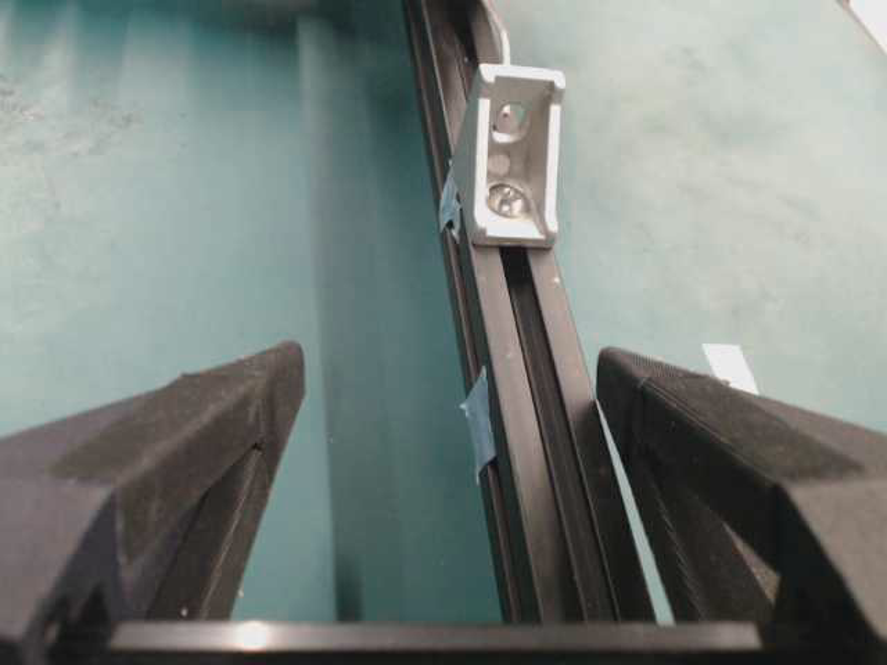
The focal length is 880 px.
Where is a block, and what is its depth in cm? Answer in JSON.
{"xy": [516, 158], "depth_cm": 20.0}
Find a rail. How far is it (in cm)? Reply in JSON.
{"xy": [534, 417], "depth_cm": 16.1}
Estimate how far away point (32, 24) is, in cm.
26.9
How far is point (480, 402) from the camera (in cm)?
17.3
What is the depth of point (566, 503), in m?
0.152
